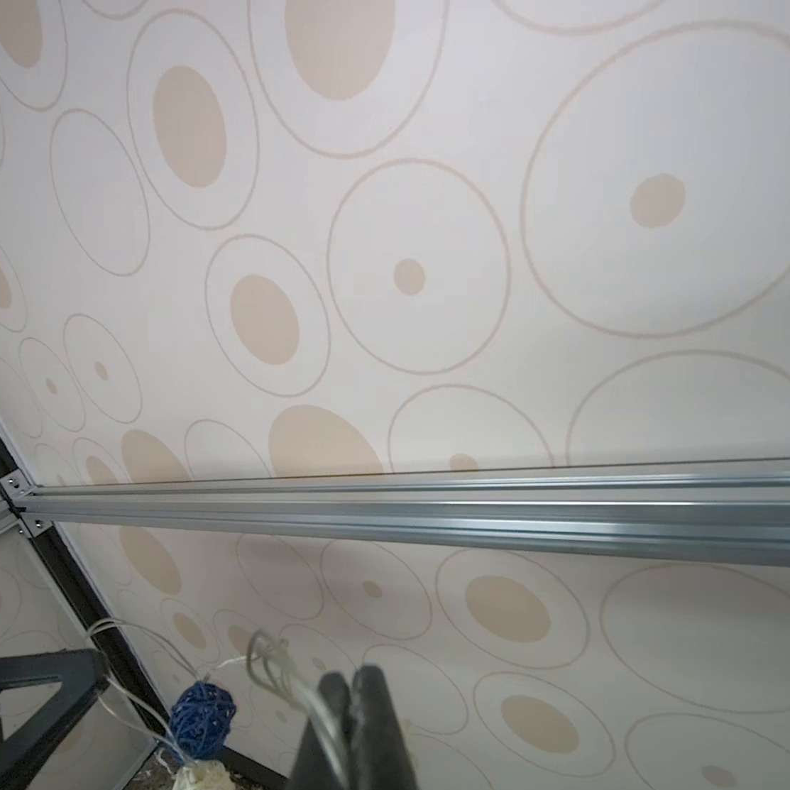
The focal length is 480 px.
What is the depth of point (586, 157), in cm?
19.4
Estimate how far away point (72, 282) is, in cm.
41.4
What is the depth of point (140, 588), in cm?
65.2
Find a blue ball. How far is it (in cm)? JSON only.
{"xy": [204, 708], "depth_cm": 21.2}
